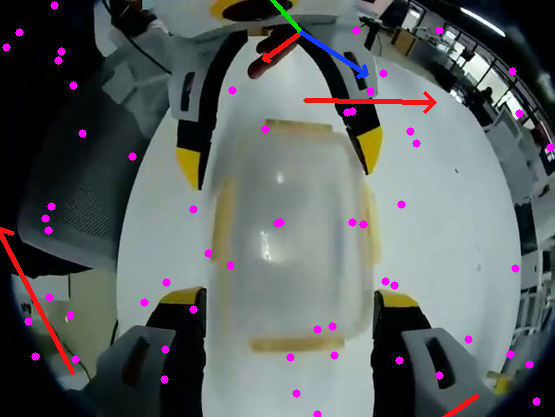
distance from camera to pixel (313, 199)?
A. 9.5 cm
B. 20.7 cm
B. 20.7 cm
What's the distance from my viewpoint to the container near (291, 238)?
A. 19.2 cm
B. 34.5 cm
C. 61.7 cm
A. 19.2 cm
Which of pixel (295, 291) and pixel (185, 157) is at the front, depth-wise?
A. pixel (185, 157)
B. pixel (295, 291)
A. pixel (185, 157)
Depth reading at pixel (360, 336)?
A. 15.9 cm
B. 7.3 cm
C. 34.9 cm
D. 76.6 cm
A. 15.9 cm
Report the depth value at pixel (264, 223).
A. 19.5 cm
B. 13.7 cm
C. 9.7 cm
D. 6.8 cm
A. 19.5 cm
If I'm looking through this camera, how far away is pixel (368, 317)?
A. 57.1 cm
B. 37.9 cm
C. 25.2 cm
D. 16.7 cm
D. 16.7 cm
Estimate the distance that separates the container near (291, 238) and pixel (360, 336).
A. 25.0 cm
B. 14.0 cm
B. 14.0 cm
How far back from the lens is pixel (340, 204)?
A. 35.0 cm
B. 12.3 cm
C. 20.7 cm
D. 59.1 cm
C. 20.7 cm
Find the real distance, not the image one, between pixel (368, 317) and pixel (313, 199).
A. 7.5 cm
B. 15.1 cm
B. 15.1 cm
